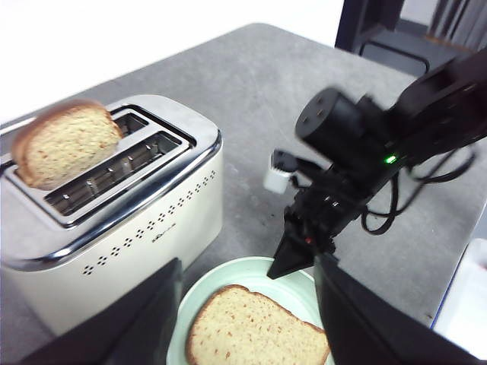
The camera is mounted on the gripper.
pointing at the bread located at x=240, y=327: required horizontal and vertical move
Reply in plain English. Roughly 10 mm to the left and 203 mm down.
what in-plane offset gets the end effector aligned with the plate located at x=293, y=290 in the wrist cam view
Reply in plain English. Needs 54 mm to the right and 206 mm down to point at the plate.
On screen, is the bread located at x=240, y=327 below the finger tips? Yes.
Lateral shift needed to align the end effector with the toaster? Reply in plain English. 137 mm to the left, more or less.
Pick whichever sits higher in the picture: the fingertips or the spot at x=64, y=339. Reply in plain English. The fingertips are higher in the picture.
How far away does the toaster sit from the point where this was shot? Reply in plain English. Somewhere near 285 mm.
